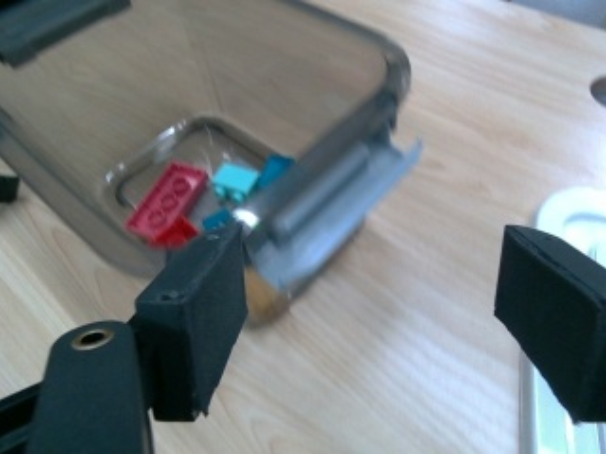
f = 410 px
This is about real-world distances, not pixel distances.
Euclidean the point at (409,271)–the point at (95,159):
11.0 inches
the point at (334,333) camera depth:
10.0 inches
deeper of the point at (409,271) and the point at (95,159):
The point at (95,159)
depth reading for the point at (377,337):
9.8 inches
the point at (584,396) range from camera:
2.7 inches
